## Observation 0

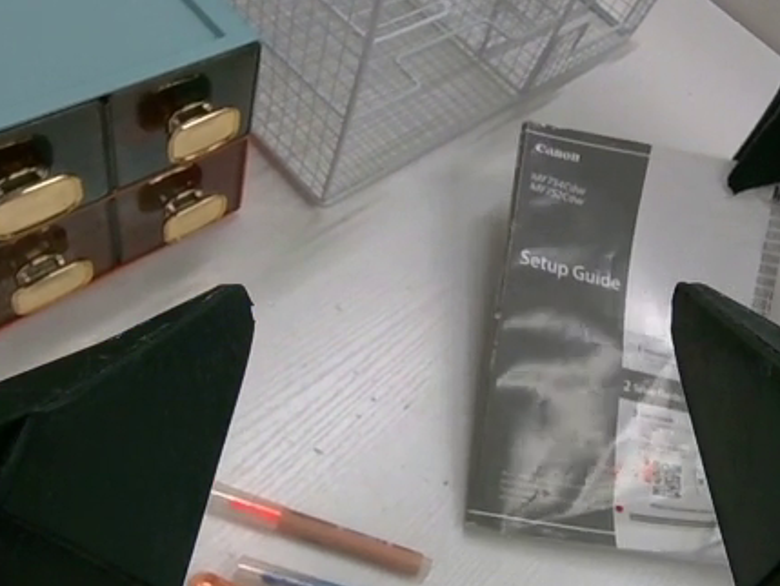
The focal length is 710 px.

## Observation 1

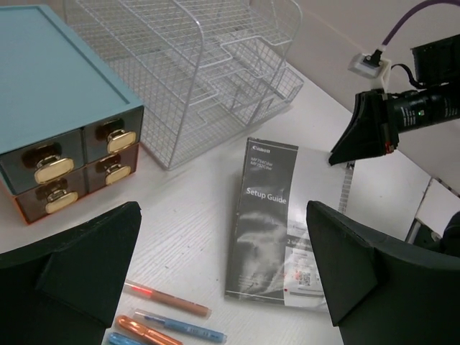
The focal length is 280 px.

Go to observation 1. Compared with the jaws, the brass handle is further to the left in the image.
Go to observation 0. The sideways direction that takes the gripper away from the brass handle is right.
